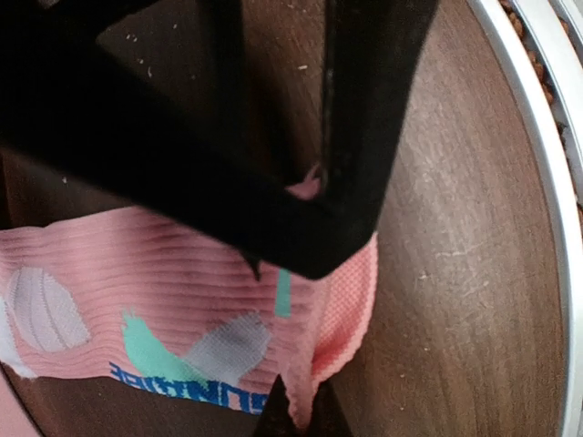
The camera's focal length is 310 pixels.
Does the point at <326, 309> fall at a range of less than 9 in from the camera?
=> Yes.
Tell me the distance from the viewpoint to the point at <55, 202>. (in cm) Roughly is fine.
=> 12
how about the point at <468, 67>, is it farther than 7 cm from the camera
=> Yes.
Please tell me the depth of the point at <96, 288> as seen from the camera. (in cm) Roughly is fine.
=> 11
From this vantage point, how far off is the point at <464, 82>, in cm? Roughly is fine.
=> 9
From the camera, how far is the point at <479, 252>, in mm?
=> 96
